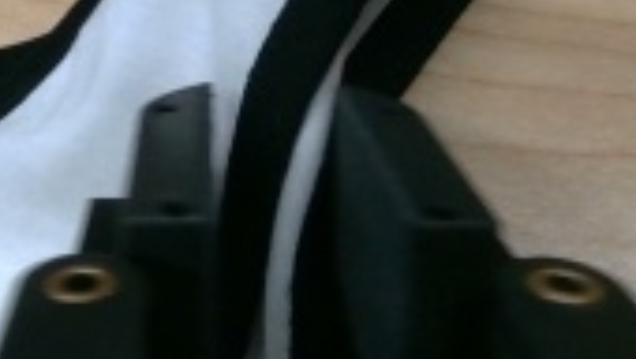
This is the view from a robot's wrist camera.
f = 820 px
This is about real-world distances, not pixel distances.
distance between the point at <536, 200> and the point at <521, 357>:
5 cm
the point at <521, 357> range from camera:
6 cm
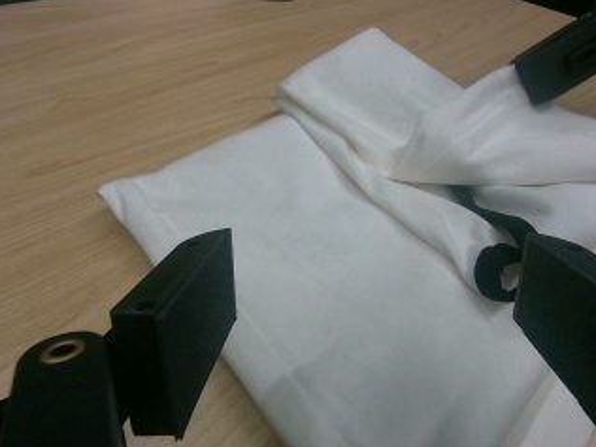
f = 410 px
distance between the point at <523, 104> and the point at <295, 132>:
11 cm
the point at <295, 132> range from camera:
20 cm
